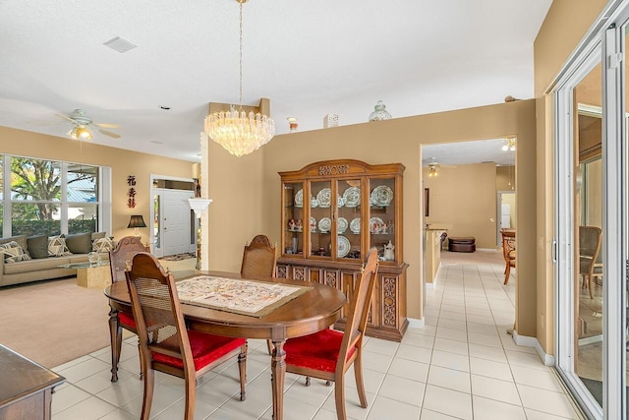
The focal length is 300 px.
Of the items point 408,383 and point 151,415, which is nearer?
point 151,415

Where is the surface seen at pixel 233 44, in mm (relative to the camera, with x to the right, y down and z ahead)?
(-784, -1597, 2881)

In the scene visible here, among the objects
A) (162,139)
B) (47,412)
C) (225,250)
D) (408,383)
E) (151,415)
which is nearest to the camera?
(47,412)

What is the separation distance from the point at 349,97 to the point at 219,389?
12.3 ft

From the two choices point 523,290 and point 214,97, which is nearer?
point 523,290

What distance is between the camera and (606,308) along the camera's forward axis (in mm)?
1574

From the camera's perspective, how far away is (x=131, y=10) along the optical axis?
237 cm

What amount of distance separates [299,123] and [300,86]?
1673mm

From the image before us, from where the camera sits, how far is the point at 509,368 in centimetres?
254

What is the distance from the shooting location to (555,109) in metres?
2.46

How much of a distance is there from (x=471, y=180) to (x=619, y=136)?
8.88 m

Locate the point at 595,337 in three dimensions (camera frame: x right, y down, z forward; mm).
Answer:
(1911, 870, 2029)

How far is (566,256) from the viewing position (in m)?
2.35

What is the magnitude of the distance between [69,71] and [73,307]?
304 centimetres

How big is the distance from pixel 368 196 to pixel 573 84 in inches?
75.2

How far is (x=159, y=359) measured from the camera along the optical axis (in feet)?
5.99

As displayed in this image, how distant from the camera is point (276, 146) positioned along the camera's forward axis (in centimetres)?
421

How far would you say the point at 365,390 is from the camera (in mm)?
2258

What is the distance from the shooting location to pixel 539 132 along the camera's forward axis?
271 centimetres

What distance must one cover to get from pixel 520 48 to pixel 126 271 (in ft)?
12.9

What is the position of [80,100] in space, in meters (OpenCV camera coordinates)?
(-3.34, -1.56, 4.25)

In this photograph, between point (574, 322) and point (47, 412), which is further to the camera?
point (574, 322)

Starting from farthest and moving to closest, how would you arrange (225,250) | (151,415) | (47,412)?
1. (225,250)
2. (151,415)
3. (47,412)
